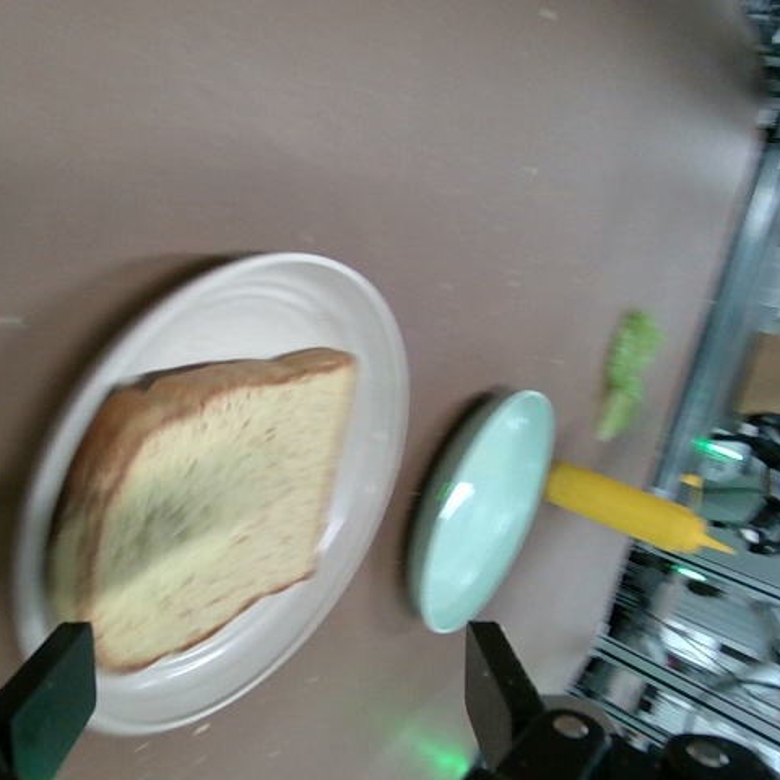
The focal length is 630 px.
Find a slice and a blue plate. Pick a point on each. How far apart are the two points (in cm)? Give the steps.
Slice: at (192, 515), depth ≈ 23.2 cm
Blue plate: at (476, 511), depth ≈ 53.4 cm
Gap across the image ≈ 18.6 cm
Depth gap = 53.4 − 23.2 = 30.2 cm
Total distance = √(gap across the image² + depth gap²) = √(18.6² + 30.2²) = 35.5 cm
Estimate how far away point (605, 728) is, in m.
0.10
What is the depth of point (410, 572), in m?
0.46
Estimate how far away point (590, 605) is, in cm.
125.8
